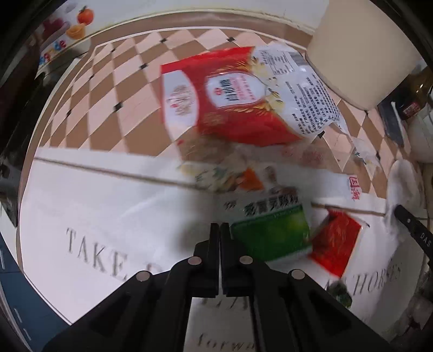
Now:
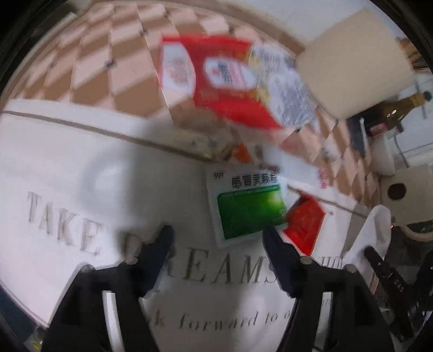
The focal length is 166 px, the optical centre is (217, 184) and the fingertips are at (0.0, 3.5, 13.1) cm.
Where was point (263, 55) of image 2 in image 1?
[267, 58]
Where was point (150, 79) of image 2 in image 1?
[155, 114]
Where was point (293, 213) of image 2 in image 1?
[320, 234]
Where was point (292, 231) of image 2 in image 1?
[319, 254]
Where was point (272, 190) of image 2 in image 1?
[292, 212]
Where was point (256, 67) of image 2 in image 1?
[261, 74]
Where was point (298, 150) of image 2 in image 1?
[322, 161]
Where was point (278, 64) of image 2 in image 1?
[285, 63]
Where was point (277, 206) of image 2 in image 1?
[299, 230]
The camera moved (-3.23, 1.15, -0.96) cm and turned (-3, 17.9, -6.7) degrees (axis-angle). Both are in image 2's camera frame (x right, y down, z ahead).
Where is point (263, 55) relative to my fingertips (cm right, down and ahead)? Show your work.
Same point in image 1: (267, 58)
Lens distortion: too large to triangulate
Depth by eye ≈ 20.1 cm
Right of the camera ≈ 7.4 cm
Down from the camera ≈ -20.8 cm
Offset = (right, down, depth) - fingertips = (7.4, -20.8, 20.1) - (0.0, 3.5, 13.1) = (7.4, -24.3, 7.0) cm
Would closing now pinch that exact spot? no
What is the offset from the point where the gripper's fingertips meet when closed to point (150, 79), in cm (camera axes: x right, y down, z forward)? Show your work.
Same point in image 1: (155, 114)
Lens distortion: too large to triangulate
Depth by eye ≈ 14.2 cm
Right of the camera ≈ -7.2 cm
Down from the camera ≈ -11.3 cm
Offset = (right, down, depth) - fingertips = (-7.2, -11.3, 14.2) - (0.0, 3.5, 13.1) = (-7.2, -14.8, 1.1) cm
Would closing now pinch that exact spot? no
